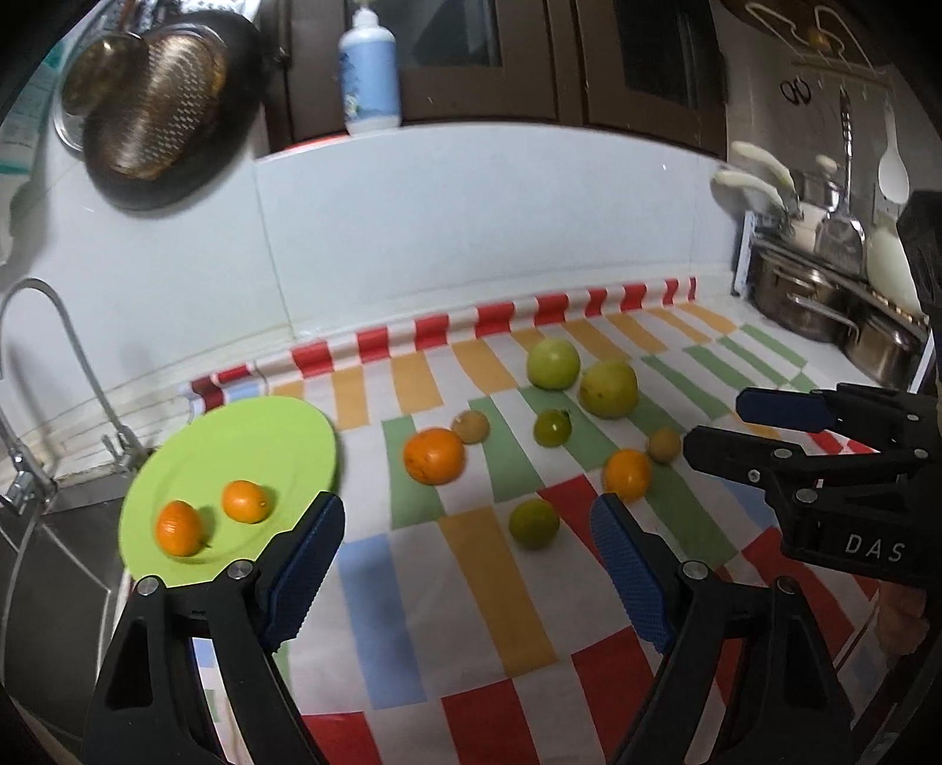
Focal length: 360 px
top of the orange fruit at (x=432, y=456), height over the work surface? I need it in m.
0.033 m.
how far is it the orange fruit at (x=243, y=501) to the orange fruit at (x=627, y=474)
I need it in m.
0.253 m.
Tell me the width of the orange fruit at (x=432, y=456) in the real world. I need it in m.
0.041 m.
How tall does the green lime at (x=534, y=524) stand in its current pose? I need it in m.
0.022 m.
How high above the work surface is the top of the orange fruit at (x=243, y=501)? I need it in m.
0.033 m.
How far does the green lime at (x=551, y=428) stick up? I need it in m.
0.023 m.
